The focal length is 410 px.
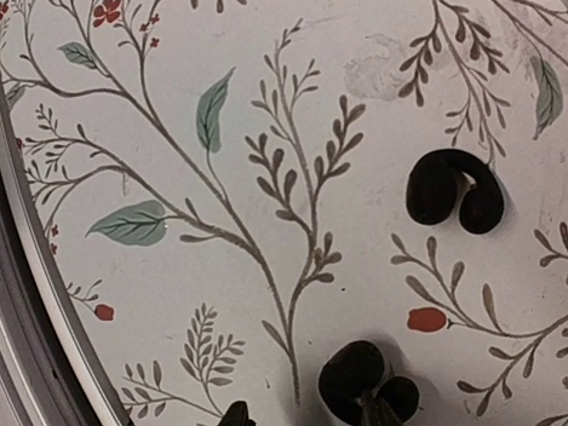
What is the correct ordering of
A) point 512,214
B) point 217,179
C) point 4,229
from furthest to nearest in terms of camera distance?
point 4,229 > point 217,179 > point 512,214

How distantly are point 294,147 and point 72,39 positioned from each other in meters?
0.115

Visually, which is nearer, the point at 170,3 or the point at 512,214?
the point at 512,214

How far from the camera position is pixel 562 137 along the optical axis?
10.0cm

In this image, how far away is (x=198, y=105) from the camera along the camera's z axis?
13.1 cm

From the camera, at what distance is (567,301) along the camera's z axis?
9.5 centimetres

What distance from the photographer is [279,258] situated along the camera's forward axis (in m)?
0.118

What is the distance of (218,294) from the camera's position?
121mm

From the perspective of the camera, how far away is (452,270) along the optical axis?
4.13 inches

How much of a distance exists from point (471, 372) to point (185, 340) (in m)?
0.085

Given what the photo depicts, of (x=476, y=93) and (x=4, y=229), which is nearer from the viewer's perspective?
(x=476, y=93)

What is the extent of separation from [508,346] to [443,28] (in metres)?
0.097

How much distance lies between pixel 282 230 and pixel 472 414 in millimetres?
77

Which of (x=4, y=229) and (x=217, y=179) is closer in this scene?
(x=217, y=179)

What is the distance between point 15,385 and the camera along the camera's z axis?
0.457 feet

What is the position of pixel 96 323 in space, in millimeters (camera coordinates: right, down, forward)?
(-66, 39, 131)

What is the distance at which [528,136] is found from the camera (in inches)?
4.06

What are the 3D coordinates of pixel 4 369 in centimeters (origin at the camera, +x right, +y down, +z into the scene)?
(-12.2, 6.8, 14.3)

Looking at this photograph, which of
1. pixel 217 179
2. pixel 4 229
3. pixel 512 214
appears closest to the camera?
pixel 512 214

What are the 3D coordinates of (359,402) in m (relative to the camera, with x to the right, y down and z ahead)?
(0.020, 0.050, 0.101)

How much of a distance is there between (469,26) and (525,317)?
0.089 m

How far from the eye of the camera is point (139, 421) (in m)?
0.123

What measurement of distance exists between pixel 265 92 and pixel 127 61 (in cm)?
6.0
